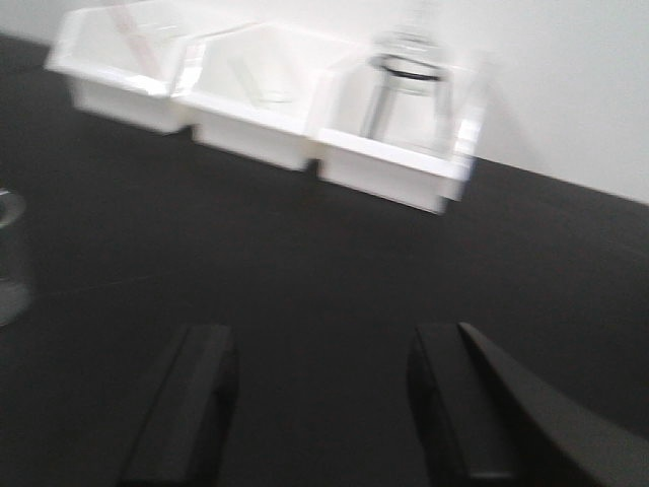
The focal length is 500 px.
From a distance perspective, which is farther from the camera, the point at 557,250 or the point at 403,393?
the point at 557,250

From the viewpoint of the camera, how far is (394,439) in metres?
0.297

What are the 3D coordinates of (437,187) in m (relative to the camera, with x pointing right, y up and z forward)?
(0.121, 0.042, 0.534)

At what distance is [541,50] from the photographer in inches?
25.52

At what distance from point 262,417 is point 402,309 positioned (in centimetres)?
15.4

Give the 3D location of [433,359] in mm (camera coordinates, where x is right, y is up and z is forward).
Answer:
(21, -26, 98)

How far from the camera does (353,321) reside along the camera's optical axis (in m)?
0.380

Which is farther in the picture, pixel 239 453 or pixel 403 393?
pixel 403 393

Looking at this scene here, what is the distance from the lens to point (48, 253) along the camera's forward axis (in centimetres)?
37.7

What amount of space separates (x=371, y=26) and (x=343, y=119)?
0.192 meters

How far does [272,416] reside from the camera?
0.970 ft

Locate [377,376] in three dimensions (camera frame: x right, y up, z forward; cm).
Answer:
(3.6, -10.1, 33.7)

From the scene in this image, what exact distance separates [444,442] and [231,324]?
28.6 centimetres

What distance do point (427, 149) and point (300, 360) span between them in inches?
13.84

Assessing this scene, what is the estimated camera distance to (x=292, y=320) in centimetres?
36.9

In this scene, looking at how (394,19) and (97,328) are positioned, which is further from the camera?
(394,19)

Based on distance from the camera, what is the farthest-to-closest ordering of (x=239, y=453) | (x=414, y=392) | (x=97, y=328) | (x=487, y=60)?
1. (x=487, y=60)
2. (x=97, y=328)
3. (x=239, y=453)
4. (x=414, y=392)

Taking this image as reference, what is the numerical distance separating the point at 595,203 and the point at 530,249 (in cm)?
19.9

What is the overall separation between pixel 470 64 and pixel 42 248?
56.2cm

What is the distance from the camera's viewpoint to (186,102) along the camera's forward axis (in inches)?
21.50

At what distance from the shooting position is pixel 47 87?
0.637 metres

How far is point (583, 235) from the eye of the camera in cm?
57.3

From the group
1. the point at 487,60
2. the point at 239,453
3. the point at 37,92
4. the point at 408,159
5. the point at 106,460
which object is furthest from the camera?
the point at 487,60
